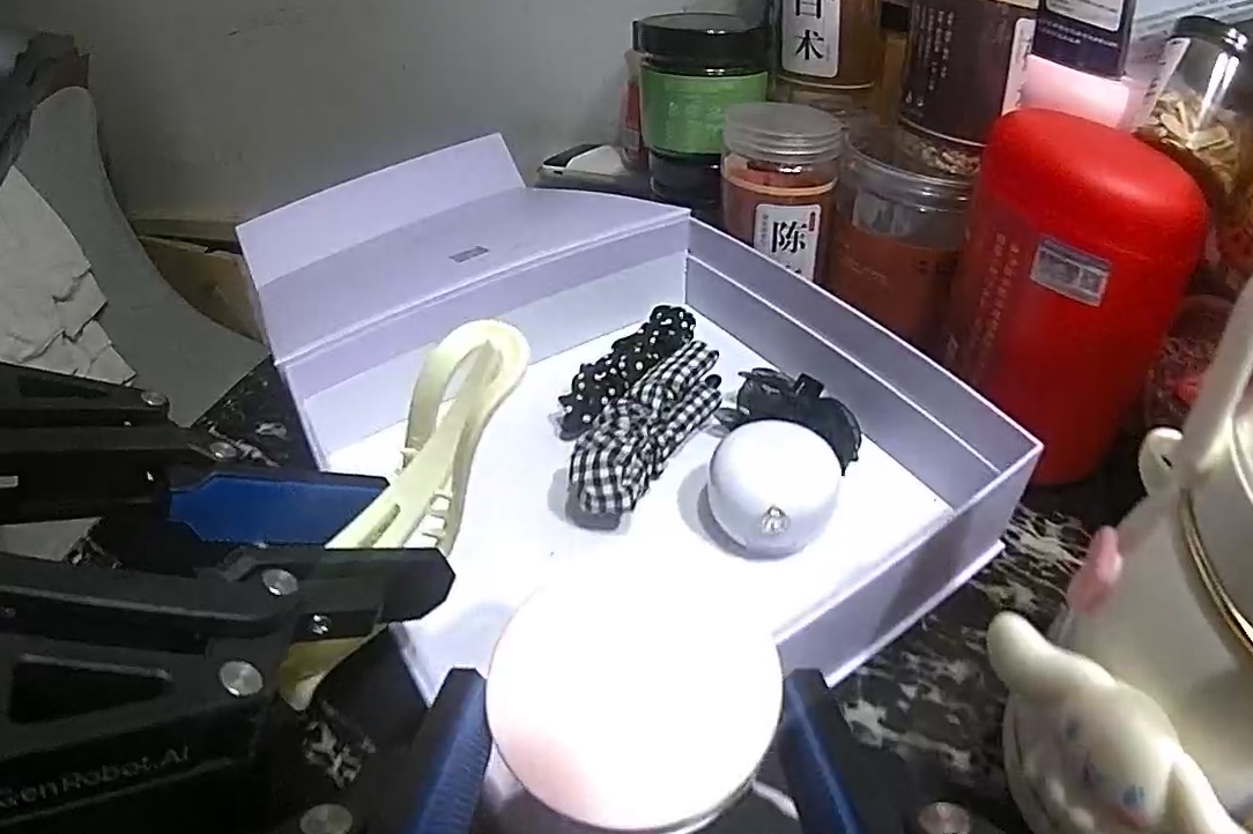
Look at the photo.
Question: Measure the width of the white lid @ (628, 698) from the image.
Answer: 4.8 cm

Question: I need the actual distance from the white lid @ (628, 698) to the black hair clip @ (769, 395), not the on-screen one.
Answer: 21.3 cm

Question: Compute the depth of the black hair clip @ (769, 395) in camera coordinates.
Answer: 30.2 cm

